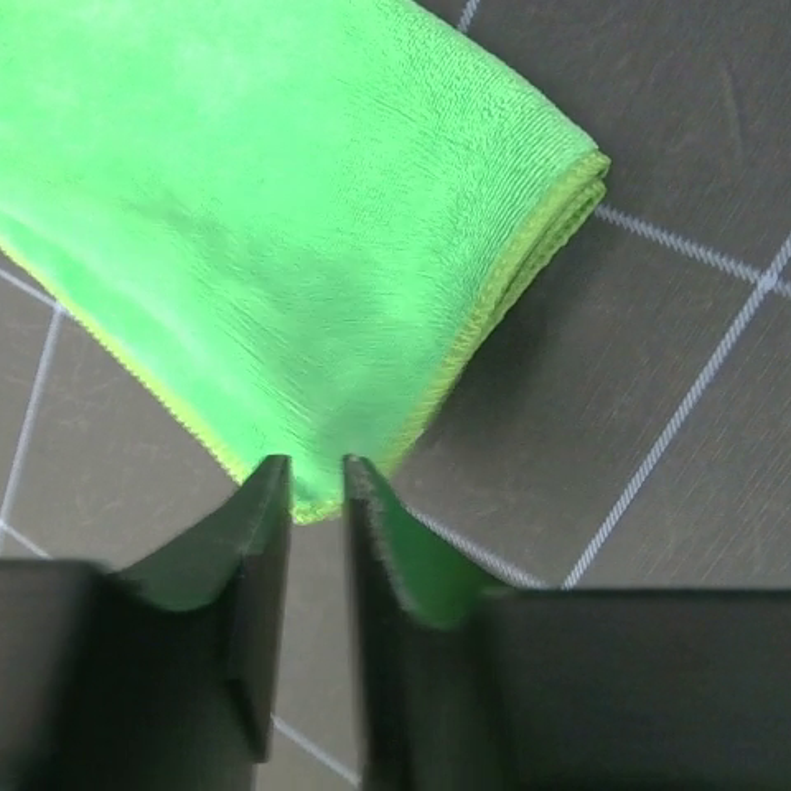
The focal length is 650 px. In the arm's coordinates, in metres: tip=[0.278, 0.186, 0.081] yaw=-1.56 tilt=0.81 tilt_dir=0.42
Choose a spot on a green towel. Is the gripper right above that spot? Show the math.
Green towel: at (292, 205)
Spot straight below the gripper: (374, 436)
Error right in the image: about -0.029 m
Error up in the image: about 0.067 m
Image right, in the arm's axes = (cos(yaw), sin(yaw)) = (cos(-1.56), sin(-1.56)) = (0.011, -1.000)
Image up, in the arm's axes = (-sin(yaw), cos(yaw)) = (1.000, 0.011)
Move = error right * image right + error up * image up = -0.029 * (0.011, -1.000) + 0.067 * (1.000, 0.011) = (0.067, 0.030) m
Goal = tip + move = (0.278, 0.186) + (0.067, 0.030) = (0.345, 0.216) m
Distance to move = sqrt(0.067^2 + 0.030^2) = 0.073 m
Lined up (within 0.02 m)? 0.073 >= 0.02, so no
